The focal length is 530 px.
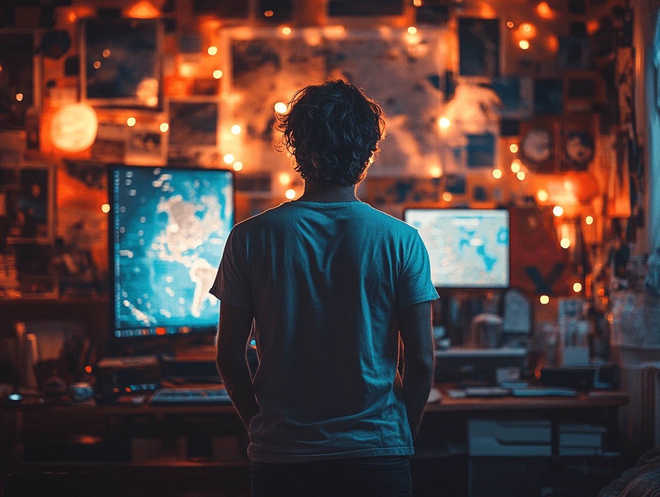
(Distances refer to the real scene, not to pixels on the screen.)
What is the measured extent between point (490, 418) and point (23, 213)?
2.32m

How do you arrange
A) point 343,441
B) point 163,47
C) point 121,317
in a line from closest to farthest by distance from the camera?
point 343,441 → point 121,317 → point 163,47

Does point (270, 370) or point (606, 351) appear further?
point (606, 351)

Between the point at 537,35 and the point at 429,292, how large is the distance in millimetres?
2079

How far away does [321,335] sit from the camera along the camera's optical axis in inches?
41.2

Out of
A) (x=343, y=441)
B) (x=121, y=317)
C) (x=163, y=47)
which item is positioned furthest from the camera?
(x=163, y=47)

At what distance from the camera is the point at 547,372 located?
2.20m

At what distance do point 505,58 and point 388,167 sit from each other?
2.60 ft

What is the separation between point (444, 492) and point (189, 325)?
48.3 inches

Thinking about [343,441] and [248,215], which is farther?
[248,215]

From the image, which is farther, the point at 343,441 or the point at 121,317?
the point at 121,317

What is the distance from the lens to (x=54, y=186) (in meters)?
2.51

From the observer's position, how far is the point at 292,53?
2.57 metres

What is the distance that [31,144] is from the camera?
2.51 meters

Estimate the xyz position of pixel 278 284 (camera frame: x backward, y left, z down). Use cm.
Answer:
(-106, 10, 7)

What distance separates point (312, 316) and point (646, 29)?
207cm

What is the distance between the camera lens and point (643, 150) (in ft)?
7.33

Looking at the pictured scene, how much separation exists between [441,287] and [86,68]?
1.96 m

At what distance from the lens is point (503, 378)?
2.24 meters

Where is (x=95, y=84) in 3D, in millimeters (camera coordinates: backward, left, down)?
(-2514, 1108, -772)

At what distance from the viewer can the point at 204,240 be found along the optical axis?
231cm

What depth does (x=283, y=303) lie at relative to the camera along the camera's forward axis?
1054 millimetres

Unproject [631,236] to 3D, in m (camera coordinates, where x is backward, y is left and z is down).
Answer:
(-2.31, -1.30, -0.05)
